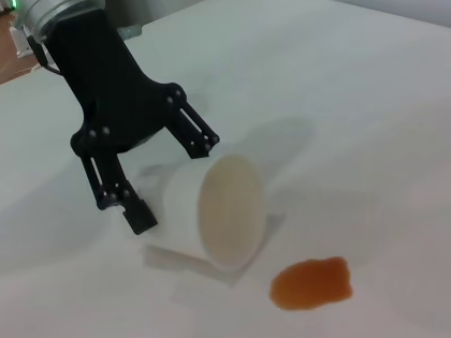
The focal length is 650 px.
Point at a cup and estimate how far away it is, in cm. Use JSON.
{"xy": [205, 202], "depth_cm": 38.6}
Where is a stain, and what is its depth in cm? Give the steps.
Location: (310, 283)
Opposite edges: (271, 295), (349, 273)
Size in the image = √((349 - 271)² + (295 - 273)²) = 81 px
Physical size ≈ 4.6 cm
Depth = focal length · physical size / size in the image = 650 · 4.6 / 81 = 36.9 cm
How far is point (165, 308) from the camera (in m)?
0.394
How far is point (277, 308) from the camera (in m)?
0.370
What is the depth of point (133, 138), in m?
0.392
